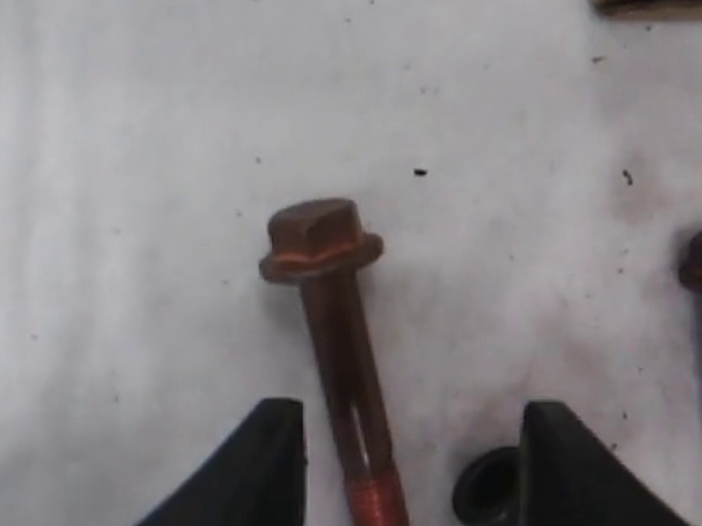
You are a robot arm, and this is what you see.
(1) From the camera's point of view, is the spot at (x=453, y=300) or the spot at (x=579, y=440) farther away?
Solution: The spot at (x=453, y=300).
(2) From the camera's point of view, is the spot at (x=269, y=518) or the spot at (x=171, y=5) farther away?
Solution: The spot at (x=171, y=5).
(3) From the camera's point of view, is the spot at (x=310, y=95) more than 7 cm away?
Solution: Yes.
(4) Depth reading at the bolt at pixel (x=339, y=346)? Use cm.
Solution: 13.4 cm.
